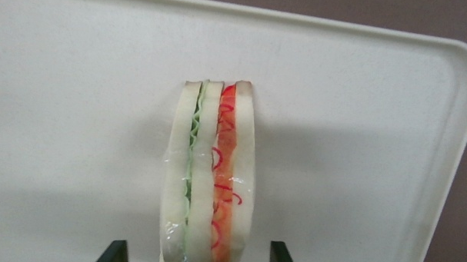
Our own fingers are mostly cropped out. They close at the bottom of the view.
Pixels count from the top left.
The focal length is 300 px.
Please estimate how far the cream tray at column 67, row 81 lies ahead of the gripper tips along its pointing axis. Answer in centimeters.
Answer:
5.8 centimeters
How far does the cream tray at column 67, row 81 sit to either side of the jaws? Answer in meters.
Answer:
left by 0.095 meters
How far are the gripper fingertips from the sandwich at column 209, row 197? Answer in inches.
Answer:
1.5 inches
